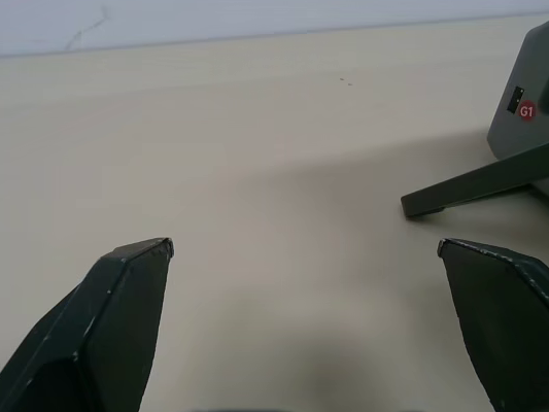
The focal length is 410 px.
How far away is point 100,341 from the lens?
6.3cm

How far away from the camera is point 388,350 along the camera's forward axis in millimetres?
120

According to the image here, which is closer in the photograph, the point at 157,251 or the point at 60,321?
the point at 60,321

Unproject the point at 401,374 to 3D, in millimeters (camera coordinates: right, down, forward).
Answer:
(36, 48, 113)

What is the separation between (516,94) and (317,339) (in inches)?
6.02

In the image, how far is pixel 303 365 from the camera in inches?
4.68

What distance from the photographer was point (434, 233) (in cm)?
17.8

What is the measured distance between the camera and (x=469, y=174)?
146 millimetres

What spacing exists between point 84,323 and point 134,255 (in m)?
0.019

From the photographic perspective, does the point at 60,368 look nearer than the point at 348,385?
Yes

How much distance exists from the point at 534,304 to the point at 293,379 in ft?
0.228

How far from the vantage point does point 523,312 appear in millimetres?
70

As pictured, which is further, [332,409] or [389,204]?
[389,204]

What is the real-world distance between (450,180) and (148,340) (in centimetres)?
12.3

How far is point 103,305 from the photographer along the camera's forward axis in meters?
0.065

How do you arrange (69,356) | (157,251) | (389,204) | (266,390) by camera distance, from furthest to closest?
(389,204)
(266,390)
(157,251)
(69,356)

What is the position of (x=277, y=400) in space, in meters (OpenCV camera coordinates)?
(0.001, 0.053, 0.109)

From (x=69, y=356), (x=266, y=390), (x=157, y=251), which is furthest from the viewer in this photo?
(x=266, y=390)

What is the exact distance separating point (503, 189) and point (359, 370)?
2.97 inches

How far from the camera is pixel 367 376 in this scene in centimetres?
11.5

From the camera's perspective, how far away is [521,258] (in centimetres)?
7.7

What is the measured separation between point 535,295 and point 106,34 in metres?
0.426

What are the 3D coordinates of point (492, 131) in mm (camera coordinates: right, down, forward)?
(113, -39, 209)
